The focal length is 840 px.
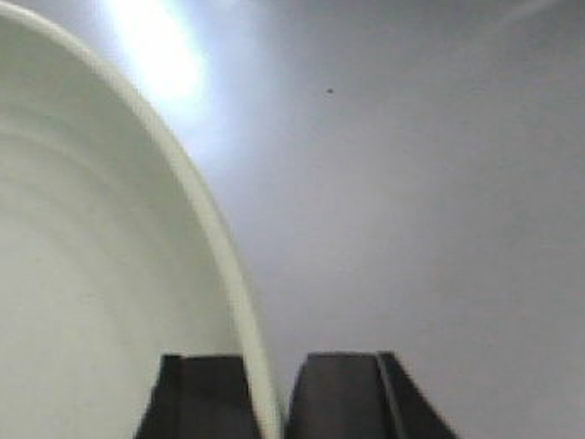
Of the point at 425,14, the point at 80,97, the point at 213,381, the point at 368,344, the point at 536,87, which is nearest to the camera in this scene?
the point at 213,381

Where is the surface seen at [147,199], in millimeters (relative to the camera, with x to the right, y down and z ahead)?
(-28, -4, 164)

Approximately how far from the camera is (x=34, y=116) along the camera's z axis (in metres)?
0.181

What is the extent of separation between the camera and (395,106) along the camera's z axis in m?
2.087

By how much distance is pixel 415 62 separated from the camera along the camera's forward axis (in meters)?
2.243

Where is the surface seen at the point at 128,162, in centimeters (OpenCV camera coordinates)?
(-3.2, -1.1, 16.5)

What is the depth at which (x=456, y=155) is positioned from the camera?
184.0 centimetres

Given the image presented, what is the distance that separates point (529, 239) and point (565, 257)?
0.083 metres

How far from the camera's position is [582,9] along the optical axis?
87.67 inches

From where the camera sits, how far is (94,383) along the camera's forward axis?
17.7 centimetres

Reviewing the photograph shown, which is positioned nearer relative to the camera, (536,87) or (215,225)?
(215,225)

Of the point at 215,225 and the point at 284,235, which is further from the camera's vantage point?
the point at 284,235

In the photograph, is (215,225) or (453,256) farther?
(453,256)

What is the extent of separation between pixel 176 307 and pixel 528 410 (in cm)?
119.4

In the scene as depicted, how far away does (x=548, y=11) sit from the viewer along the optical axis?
2.269 metres

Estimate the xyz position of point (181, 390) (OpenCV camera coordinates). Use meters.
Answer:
(-0.014, 0.022, 0.109)

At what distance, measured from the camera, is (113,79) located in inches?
6.06

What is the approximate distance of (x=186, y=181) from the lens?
135 millimetres

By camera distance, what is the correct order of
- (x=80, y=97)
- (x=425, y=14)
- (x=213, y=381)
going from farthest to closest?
(x=425, y=14)
(x=80, y=97)
(x=213, y=381)

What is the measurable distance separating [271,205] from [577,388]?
32.39 inches

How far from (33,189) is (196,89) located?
7.671 feet

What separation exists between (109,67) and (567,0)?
2336mm

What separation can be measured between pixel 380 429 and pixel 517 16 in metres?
2.343
